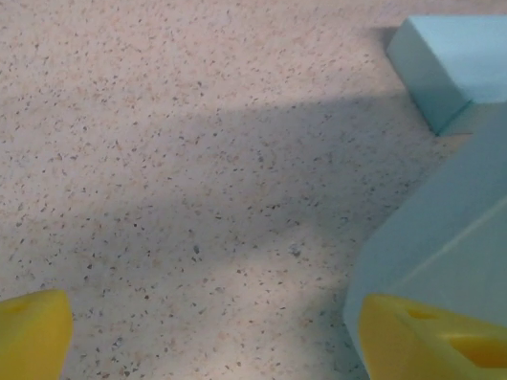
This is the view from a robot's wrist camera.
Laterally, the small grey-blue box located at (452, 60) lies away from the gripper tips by 0.193 metres right.
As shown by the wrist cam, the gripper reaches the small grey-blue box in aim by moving up.
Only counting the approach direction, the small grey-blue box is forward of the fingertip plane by 0.247 metres.
